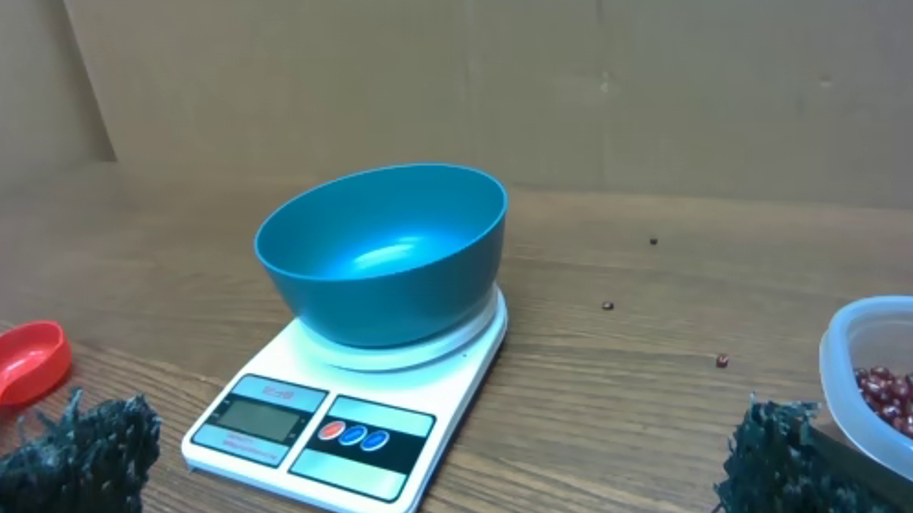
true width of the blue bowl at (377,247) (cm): 13.8
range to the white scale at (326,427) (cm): 34.3
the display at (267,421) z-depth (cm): 35.5
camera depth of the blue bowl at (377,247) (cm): 47.3
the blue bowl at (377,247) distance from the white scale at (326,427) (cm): 16.3
